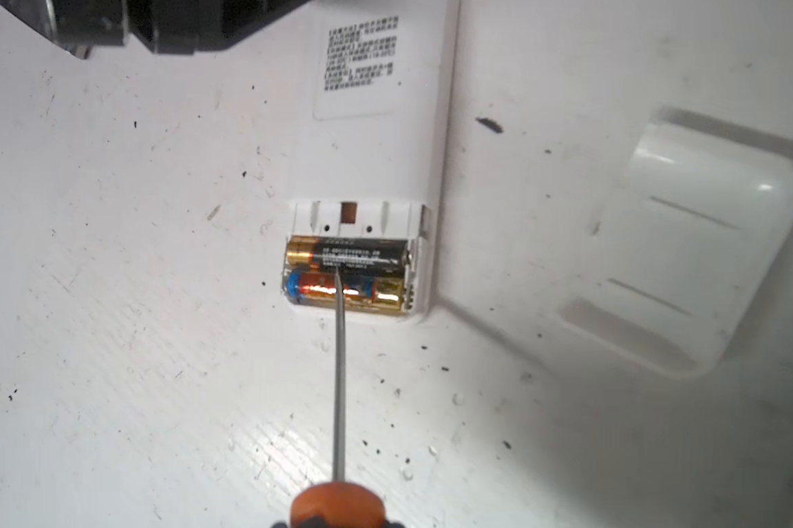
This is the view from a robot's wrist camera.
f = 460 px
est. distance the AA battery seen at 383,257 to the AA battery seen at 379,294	1.1 centimetres.
